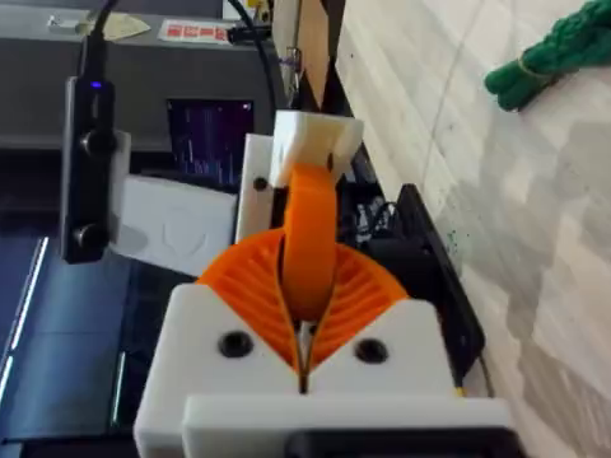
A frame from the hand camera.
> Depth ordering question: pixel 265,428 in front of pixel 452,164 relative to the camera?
Yep
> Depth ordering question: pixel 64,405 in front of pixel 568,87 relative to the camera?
Nope
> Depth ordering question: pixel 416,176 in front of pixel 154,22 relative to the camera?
Yep
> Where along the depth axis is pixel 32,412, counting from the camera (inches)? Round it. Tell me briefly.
Estimated at 124 inches.
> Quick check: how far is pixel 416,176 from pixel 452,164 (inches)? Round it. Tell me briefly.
Around 3 inches, point to point.
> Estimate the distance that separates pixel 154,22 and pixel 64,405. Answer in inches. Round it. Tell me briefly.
Roughly 109 inches.
